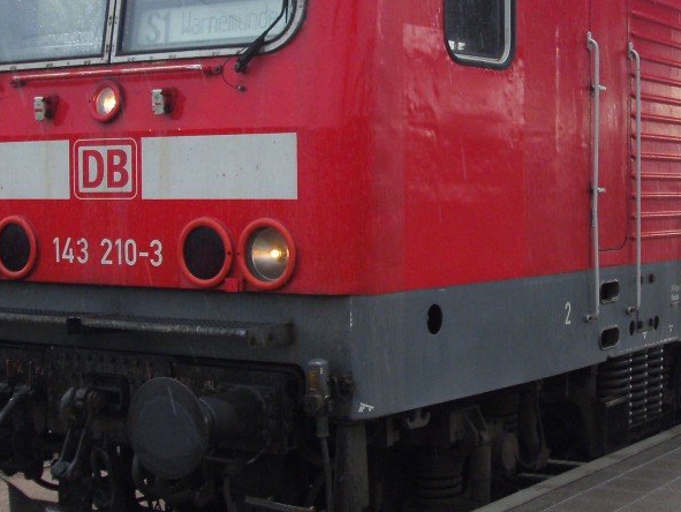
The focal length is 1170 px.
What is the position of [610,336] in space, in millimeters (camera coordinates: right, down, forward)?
(1515, 454, 6484)

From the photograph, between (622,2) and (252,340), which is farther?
(622,2)

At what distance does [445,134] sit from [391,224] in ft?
1.82

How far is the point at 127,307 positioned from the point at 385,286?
132cm

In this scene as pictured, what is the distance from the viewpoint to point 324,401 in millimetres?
4759

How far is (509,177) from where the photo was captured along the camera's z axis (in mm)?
5561

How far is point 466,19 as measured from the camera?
531 centimetres

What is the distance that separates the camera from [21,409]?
570 cm

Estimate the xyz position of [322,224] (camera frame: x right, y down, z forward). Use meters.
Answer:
(-0.07, -0.13, 4.80)

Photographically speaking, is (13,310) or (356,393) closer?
(356,393)

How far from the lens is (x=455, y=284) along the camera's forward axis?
17.2 ft

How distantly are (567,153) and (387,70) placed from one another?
1570mm

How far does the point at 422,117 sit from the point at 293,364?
119cm

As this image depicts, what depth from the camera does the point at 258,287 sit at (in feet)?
16.2

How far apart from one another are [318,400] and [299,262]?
569 millimetres

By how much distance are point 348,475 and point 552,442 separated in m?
2.51

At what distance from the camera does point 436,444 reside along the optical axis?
18.3 feet

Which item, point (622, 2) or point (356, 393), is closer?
point (356, 393)

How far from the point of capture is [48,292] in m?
5.78

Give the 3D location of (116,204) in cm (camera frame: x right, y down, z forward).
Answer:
(-102, -24, 548)

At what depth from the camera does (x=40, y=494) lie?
27.6 ft
